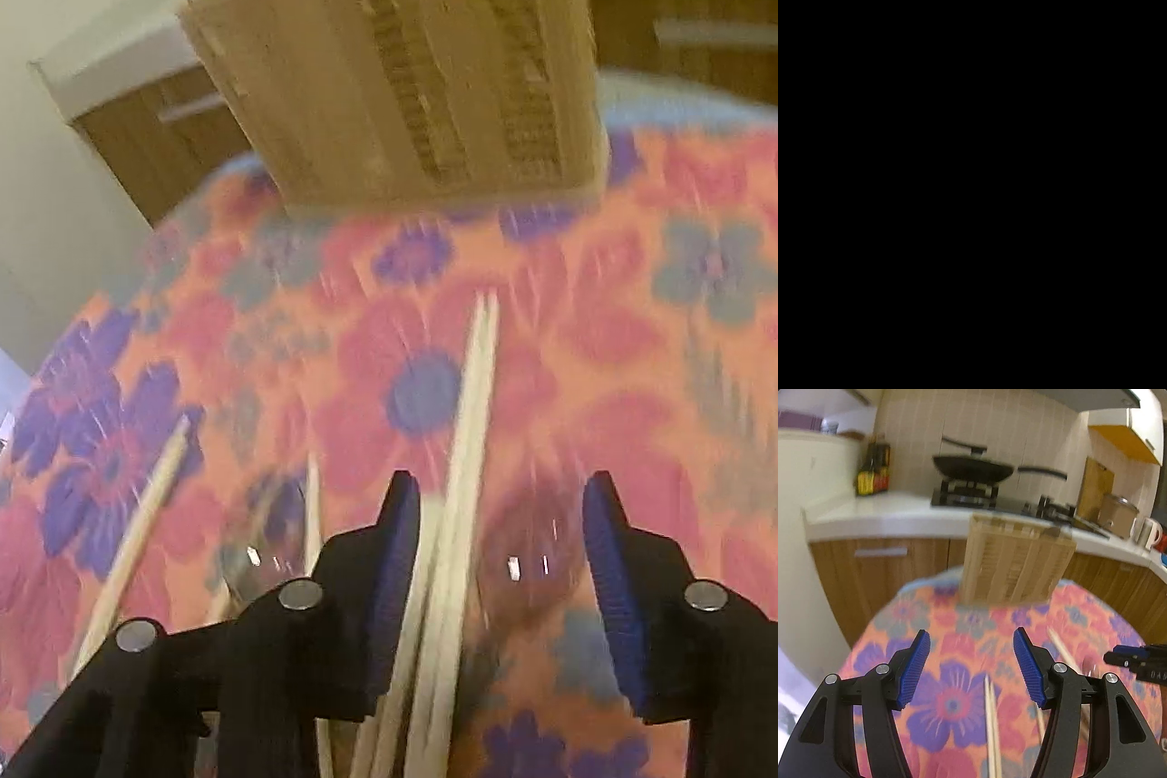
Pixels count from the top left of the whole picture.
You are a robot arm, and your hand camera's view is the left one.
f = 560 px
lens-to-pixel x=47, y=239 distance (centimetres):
55.1
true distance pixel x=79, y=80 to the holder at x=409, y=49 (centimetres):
50.0
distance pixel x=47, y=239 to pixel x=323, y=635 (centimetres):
65.2
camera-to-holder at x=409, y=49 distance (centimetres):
19.9
